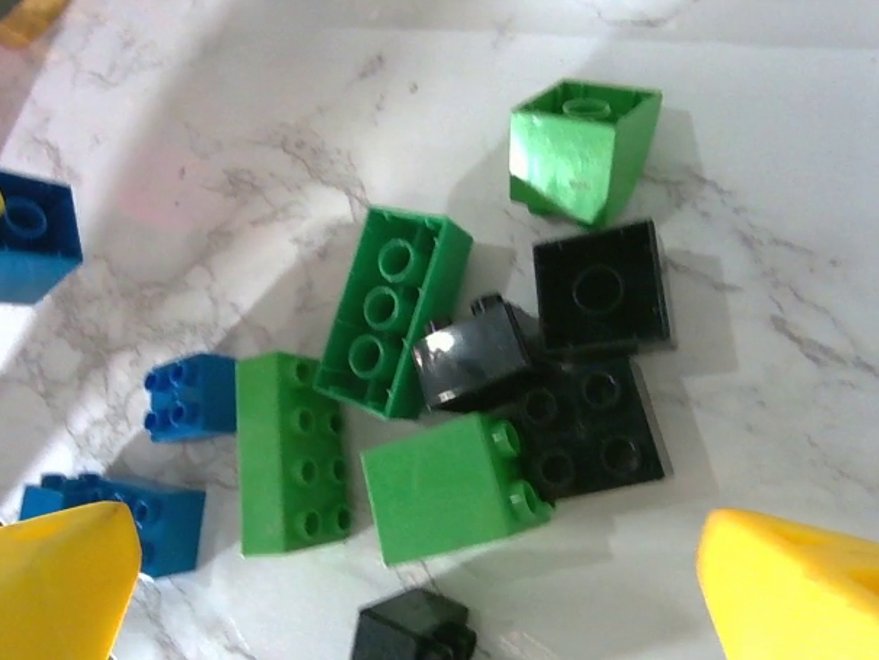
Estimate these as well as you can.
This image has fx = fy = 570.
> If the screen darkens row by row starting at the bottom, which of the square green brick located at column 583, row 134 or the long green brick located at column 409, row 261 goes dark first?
the long green brick
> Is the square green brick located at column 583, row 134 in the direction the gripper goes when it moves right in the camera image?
yes
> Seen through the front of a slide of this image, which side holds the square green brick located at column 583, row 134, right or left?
right
